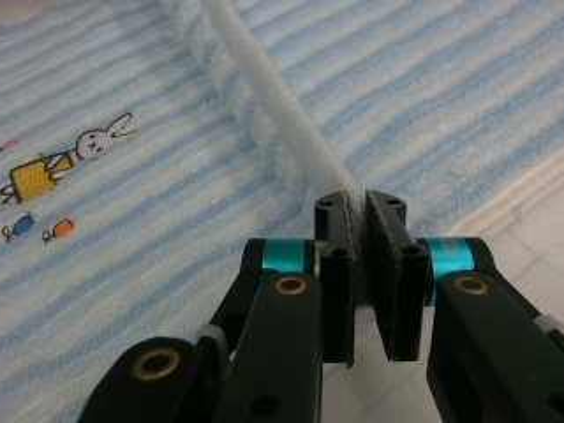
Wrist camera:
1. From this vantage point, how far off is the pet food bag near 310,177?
I can't see the pet food bag here.
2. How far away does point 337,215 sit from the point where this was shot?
It's roughly 90 mm from the lens.
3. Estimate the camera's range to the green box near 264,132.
I don't see the green box anywhere in the frame.
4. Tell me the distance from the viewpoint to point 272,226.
Maybe 125 mm.
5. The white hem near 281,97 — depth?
I'd estimate 147 mm.
